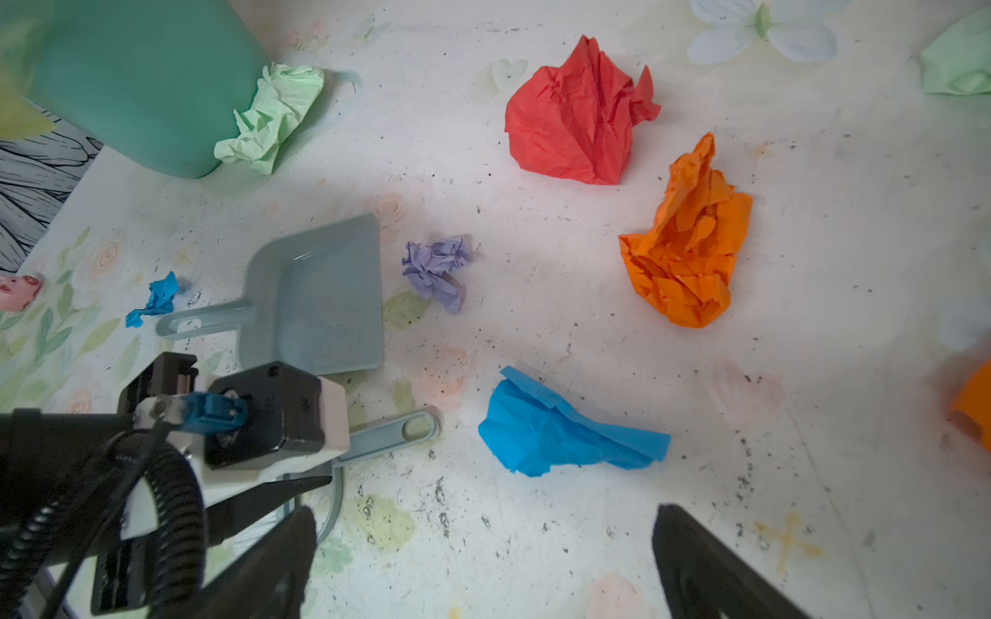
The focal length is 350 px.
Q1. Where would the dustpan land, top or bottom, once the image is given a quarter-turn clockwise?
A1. top

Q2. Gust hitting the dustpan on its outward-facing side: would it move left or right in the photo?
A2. right

